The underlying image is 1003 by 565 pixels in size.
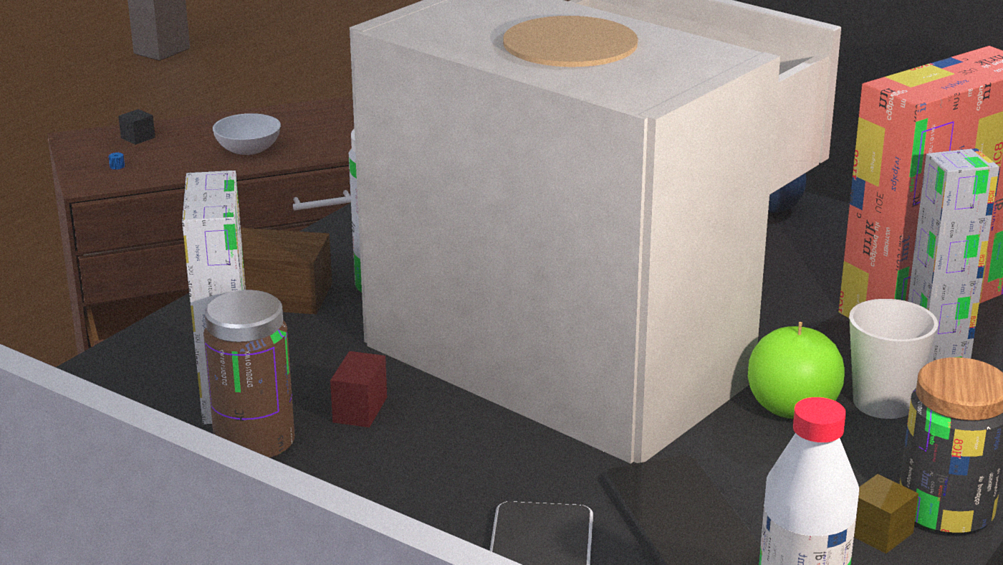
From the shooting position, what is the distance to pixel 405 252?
1.357 meters

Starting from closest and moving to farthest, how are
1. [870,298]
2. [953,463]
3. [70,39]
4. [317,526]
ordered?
[317,526]
[953,463]
[870,298]
[70,39]

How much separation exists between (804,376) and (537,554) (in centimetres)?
26.7

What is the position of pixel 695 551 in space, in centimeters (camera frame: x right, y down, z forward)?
(13.3, 18.5, 116.8)

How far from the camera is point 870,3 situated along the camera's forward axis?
1.764 m

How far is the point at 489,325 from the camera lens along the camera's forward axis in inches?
52.13

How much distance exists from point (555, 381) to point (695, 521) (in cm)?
16.6

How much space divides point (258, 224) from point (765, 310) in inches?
60.15

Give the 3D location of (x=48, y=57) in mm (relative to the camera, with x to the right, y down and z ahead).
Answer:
(-1258, -626, 4714)

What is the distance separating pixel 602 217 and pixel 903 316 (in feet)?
0.962

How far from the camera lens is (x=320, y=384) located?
1379mm

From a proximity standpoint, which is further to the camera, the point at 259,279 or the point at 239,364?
the point at 259,279

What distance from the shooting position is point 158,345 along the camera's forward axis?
1435mm

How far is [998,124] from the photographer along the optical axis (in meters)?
1.409

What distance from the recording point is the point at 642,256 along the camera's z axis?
3.930 feet

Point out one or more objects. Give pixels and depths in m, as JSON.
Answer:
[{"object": "jar", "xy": [249, 371], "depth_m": 1.236}, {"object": "block", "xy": [358, 388], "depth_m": 1.308}]

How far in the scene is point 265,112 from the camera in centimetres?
307.3

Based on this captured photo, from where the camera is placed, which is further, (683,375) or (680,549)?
(683,375)
